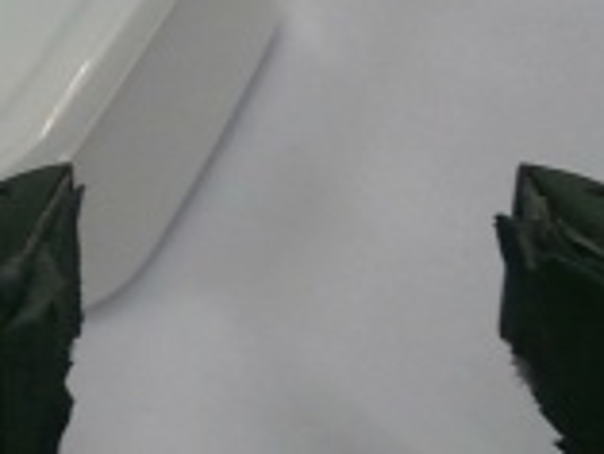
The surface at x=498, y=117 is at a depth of 21 cm.
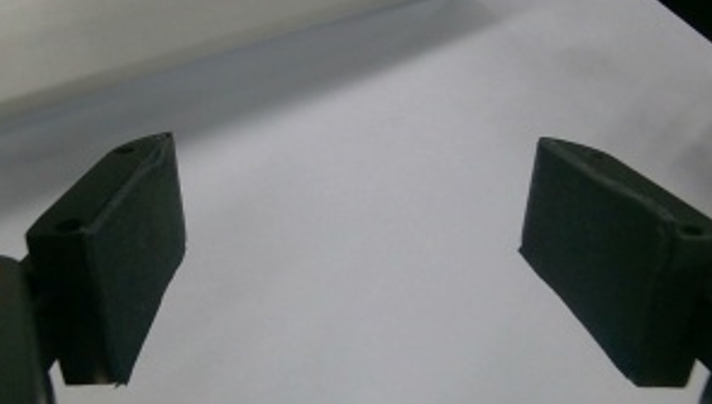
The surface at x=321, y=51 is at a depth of 31 cm.
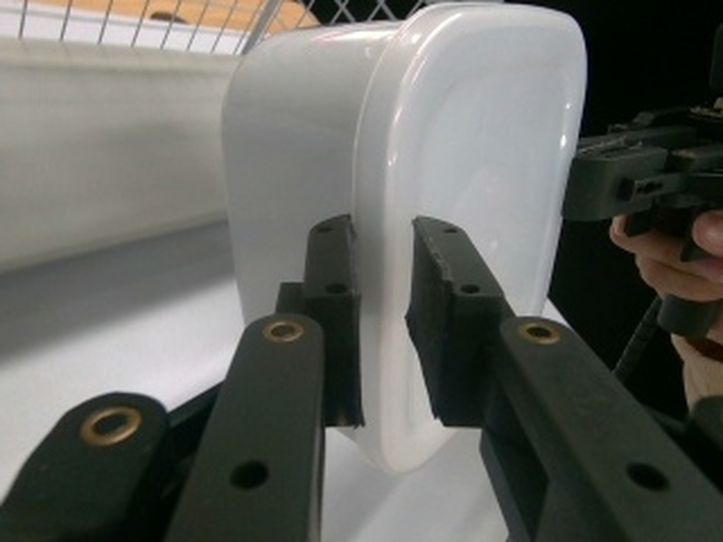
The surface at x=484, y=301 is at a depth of 8 cm.
